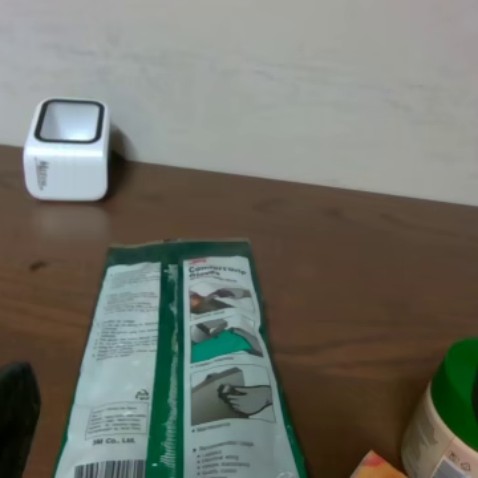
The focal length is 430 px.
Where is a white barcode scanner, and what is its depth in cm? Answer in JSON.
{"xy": [65, 150], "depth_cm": 47.3}
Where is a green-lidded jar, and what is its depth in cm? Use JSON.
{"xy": [454, 385], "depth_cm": 21.7}
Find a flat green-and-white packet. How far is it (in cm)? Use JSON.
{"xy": [183, 372], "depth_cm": 27.8}
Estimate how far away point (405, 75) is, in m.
0.54
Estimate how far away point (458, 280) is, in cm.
45.2
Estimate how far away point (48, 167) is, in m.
0.47
